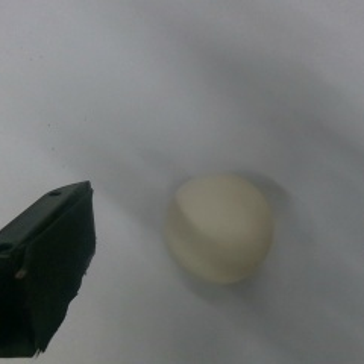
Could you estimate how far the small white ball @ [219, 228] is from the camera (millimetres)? 139 mm.
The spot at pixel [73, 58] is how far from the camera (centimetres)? 14.7 cm.
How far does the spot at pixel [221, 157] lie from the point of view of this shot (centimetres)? 14.3 cm.
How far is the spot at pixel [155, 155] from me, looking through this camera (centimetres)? 14.4 cm.
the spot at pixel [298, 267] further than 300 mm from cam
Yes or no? No.
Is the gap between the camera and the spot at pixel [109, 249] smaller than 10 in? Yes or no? Yes.
